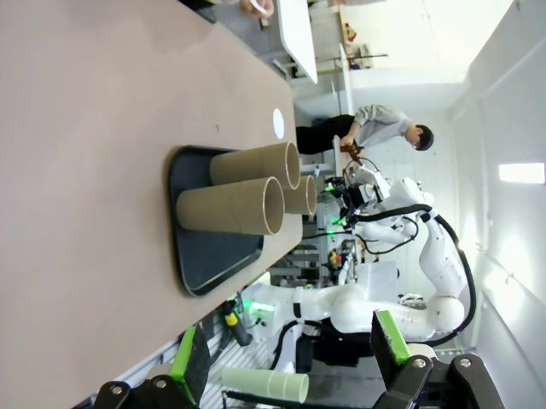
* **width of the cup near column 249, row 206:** 70 mm
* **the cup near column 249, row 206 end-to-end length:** 173 mm
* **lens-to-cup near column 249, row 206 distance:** 420 mm
